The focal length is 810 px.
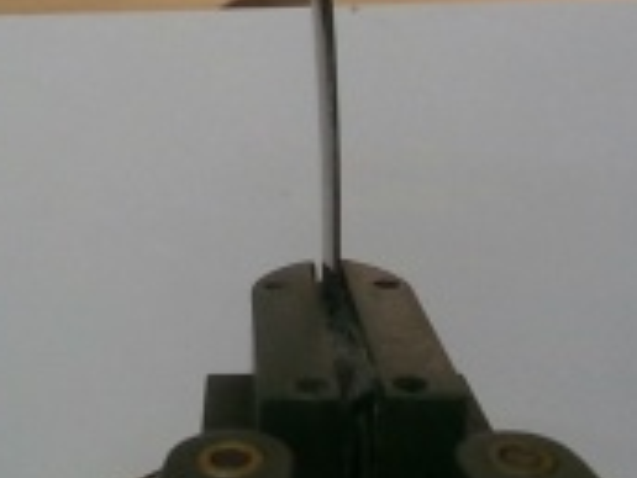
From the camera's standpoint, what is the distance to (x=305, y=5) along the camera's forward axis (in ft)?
1.127

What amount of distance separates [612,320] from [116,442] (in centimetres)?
13.5

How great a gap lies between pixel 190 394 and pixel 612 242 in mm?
121

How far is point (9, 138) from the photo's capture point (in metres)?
0.306

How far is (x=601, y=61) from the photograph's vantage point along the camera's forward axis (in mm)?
260

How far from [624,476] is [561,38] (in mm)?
145

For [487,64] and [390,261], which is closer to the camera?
[390,261]

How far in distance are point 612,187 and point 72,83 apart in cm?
20.4

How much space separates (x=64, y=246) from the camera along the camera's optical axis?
0.869 feet

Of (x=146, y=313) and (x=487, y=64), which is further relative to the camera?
(x=487, y=64)

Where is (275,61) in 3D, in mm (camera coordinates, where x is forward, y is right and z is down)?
(295, -16, -64)

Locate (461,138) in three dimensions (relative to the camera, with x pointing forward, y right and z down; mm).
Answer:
(254, 43, -30)

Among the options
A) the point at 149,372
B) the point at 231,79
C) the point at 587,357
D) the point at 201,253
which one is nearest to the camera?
the point at 587,357

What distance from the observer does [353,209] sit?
24.7 centimetres

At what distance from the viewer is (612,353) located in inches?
7.99

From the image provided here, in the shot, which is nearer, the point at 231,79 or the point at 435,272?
the point at 435,272

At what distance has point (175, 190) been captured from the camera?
268 millimetres

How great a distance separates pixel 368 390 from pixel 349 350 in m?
0.011

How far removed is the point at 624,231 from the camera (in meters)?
0.223

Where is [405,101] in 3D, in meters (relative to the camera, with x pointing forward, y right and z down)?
(0.268, 0.028, -0.044)

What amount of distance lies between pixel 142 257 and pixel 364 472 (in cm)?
18.3

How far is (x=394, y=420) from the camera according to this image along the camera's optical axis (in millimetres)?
79

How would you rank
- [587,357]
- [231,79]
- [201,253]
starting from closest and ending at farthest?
[587,357] → [201,253] → [231,79]
